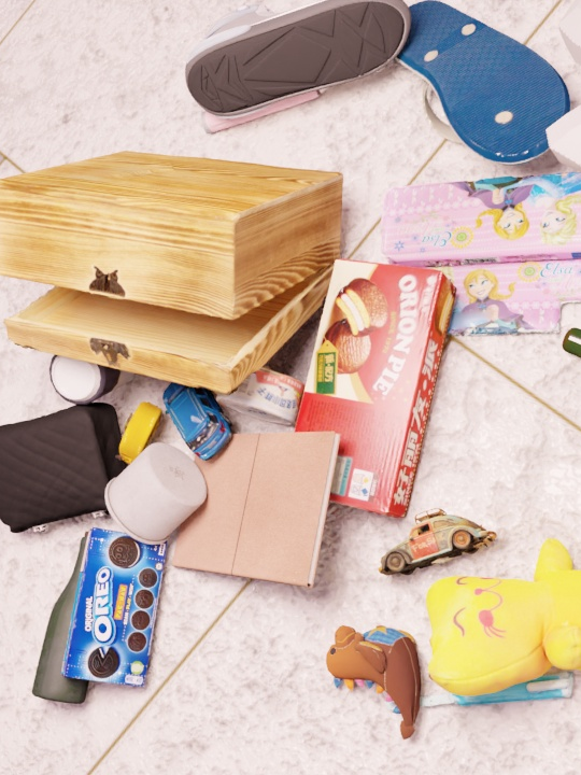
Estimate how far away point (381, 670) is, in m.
0.859
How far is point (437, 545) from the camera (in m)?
0.885
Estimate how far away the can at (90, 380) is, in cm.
107.0
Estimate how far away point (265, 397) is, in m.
0.978
